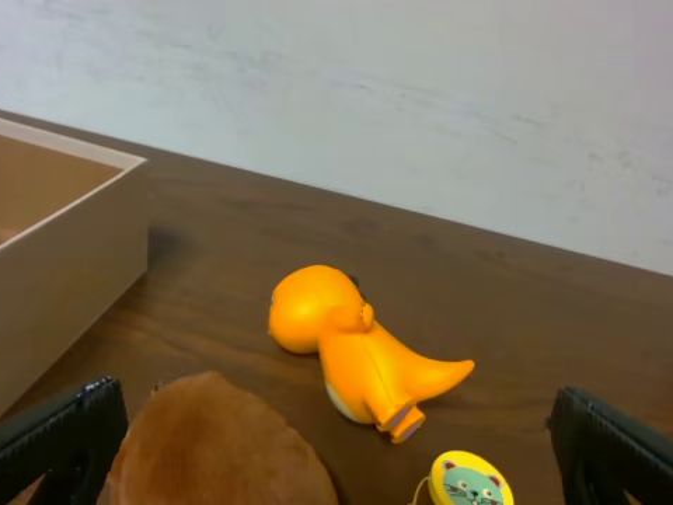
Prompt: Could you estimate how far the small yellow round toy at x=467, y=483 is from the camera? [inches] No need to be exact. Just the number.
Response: 11

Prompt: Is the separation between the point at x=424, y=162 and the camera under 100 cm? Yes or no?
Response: Yes

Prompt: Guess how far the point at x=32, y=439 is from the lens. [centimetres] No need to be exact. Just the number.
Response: 7

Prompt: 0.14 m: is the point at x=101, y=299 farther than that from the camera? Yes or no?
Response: Yes

